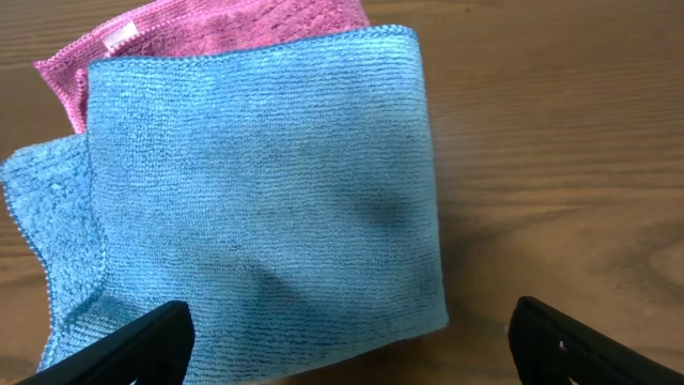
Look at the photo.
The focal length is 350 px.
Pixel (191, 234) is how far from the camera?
13.9cm.
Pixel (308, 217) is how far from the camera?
13.6cm.
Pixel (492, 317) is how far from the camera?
17.6cm.
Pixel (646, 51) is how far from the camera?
24.1cm.
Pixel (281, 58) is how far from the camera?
12.5cm.
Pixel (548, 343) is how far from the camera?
7.8cm.
